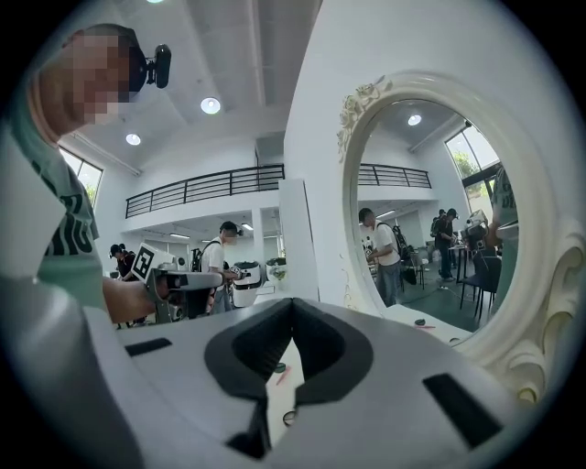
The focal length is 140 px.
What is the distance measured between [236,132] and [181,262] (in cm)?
494.3

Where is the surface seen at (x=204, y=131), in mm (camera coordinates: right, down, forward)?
(-2931, -3336, 3453)

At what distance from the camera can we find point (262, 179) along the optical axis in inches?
143.74

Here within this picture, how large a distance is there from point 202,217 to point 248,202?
1394 mm

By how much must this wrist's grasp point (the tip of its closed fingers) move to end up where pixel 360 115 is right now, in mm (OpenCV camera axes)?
(180, -359, 169)

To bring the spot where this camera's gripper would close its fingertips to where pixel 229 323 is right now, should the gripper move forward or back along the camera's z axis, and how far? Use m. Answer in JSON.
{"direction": "back", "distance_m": 0.045}

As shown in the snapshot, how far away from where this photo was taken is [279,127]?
3.749 metres

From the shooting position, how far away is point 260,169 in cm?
368.7

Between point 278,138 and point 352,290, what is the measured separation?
4.828m

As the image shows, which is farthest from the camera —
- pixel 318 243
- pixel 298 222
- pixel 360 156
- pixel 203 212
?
pixel 203 212

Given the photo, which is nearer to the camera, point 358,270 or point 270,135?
point 358,270

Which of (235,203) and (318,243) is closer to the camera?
(318,243)

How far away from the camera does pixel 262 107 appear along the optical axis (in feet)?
11.781

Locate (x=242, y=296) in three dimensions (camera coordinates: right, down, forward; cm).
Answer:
(-97.8, 119.8, 238.7)

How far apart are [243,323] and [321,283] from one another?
3.567 feet

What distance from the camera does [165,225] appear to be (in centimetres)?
346.8

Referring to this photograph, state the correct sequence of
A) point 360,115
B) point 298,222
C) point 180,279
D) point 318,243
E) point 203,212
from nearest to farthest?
point 180,279, point 360,115, point 318,243, point 298,222, point 203,212

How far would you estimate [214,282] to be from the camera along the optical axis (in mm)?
218

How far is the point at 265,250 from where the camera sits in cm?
335.4

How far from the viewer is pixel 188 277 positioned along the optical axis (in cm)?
19.9

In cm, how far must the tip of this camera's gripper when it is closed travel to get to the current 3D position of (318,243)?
96.4

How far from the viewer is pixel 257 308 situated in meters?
0.085

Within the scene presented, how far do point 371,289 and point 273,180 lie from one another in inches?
147.15

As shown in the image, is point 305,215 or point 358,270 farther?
point 305,215

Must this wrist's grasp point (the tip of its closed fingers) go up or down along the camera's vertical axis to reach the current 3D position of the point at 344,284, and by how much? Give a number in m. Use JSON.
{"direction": "down", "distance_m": 0.165}

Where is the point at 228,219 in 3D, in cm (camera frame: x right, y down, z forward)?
(-189.6, -39.4, 376.8)

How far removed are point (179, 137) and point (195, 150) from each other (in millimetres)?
919
